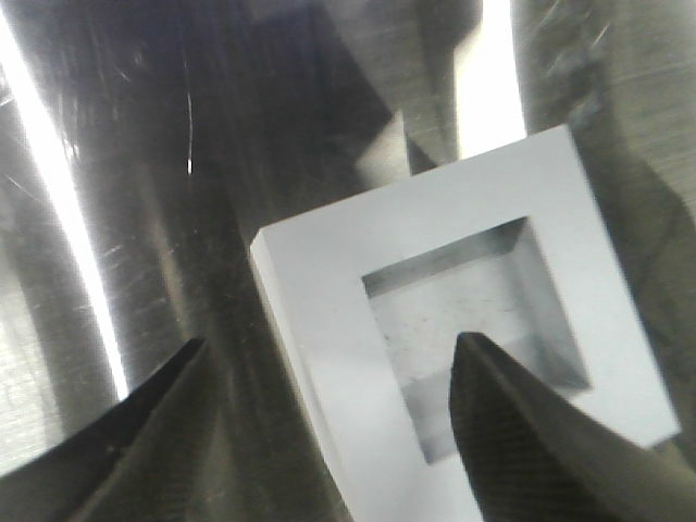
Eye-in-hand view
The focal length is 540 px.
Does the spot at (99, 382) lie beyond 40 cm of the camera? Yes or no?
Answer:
No
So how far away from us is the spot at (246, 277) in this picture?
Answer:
21.2 cm
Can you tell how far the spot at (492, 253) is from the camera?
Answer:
15.8 cm
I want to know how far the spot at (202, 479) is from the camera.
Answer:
20.9 cm
